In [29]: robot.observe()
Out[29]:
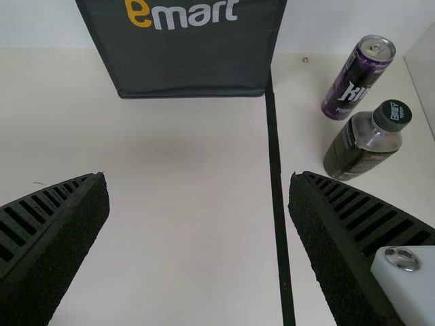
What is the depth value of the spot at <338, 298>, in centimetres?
7.1 centimetres
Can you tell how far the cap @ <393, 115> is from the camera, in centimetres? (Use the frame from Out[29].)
32.8 centimetres
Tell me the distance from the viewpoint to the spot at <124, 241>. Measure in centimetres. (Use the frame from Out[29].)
41.6 centimetres
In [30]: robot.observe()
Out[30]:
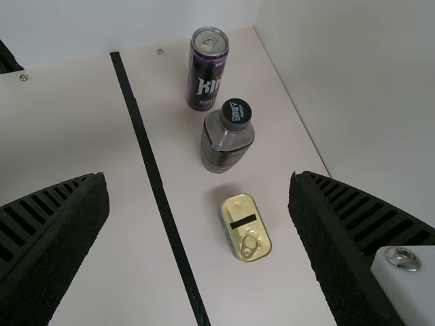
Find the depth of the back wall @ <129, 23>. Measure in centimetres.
48.8 centimetres
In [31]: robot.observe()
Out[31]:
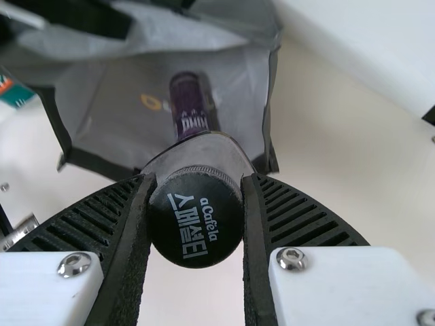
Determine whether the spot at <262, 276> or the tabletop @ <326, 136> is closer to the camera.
the spot at <262, 276>
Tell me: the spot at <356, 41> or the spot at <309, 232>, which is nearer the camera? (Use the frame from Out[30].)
the spot at <309, 232>
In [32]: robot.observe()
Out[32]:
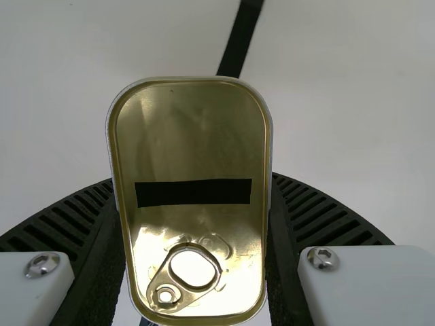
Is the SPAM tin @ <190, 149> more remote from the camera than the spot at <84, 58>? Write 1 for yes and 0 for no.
0
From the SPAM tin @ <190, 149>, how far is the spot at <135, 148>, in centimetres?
1.8 centimetres
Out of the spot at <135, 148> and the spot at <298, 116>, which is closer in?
the spot at <135, 148>
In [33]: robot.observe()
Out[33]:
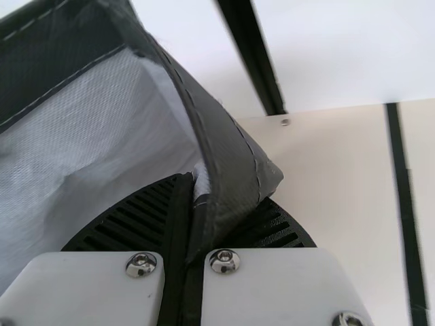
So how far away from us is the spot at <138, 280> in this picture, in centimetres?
6.3 centimetres
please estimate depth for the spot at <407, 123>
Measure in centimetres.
40.4 centimetres
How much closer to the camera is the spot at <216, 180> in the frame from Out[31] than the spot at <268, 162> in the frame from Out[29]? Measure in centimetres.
38.0 centimetres
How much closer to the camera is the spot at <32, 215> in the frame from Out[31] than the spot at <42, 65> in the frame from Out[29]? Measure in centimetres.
12.0 centimetres
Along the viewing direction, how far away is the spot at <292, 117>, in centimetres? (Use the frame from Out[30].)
54.5 centimetres
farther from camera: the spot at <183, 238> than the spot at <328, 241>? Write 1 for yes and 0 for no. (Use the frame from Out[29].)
1
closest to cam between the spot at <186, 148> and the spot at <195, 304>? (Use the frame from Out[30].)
the spot at <195, 304>
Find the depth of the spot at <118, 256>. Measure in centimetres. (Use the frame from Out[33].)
6.8 centimetres
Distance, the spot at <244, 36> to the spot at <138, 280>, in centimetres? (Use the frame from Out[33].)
34.8 centimetres
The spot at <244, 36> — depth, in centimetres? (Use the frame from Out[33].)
34.7 centimetres
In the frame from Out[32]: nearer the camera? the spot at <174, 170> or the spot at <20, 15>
the spot at <174, 170>
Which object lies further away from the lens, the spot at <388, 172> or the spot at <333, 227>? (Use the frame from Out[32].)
the spot at <388, 172>
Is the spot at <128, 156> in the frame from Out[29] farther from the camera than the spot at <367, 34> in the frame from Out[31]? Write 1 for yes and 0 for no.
1
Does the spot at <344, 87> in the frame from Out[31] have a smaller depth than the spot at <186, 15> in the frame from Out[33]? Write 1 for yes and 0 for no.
0
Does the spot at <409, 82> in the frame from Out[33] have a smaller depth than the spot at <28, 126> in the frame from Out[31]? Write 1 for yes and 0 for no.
1
